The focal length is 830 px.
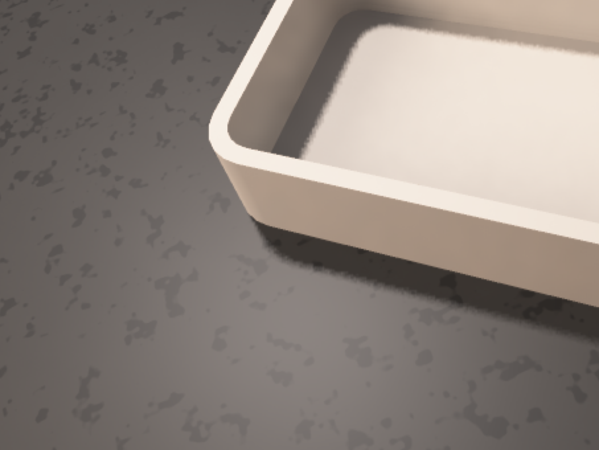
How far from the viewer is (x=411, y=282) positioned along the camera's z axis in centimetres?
25.3

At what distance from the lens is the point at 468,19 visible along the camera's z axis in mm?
297

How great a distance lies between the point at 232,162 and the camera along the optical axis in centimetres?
24.8

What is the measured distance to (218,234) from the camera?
11.02 inches

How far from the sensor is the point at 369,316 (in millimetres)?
251

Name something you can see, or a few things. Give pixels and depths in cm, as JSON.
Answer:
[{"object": "tray", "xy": [528, 117], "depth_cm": 27.1}]

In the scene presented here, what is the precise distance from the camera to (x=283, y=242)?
0.27 m

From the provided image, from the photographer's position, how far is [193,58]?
327mm
